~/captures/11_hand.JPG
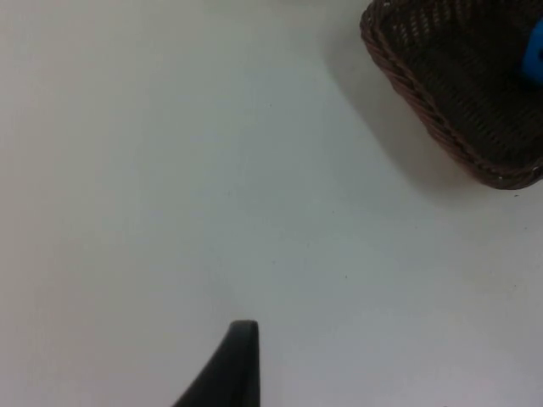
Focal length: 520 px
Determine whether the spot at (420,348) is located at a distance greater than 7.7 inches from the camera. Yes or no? yes
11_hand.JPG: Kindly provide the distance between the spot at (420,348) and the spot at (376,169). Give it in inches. 5.9 inches
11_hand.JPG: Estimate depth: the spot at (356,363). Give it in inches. 15.1 inches
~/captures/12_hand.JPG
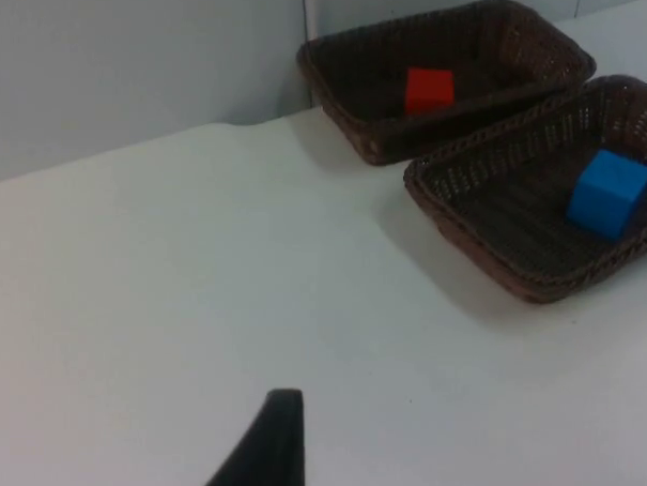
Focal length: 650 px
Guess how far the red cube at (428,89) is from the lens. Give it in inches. 27.0 inches
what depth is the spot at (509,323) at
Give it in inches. 21.6 inches
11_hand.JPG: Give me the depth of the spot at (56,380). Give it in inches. 14.9 inches
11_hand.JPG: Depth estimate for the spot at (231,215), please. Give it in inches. 16.8 inches
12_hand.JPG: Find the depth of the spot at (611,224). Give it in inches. 23.0 inches
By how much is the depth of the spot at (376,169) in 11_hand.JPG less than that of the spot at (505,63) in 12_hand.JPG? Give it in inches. 14.0 inches
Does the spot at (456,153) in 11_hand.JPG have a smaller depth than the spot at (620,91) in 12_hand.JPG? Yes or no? yes
